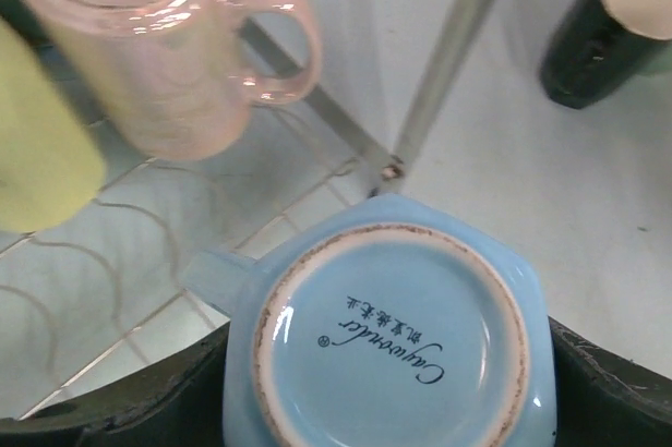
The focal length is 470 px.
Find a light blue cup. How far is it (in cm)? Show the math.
Location: (390, 409)
Edge pixels: (224, 408), (548, 327)
Size in pixels = sqrt((548 - 224)**2 + (408 - 327)**2) = 334 px
Actual size ~ 6.1 cm
Distance = focal length * actual size / size in pixels = 470 * 6.1 / 334 = 8.6 cm
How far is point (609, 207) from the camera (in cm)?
43.0
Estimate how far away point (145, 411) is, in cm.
7.6
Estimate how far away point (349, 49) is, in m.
0.413
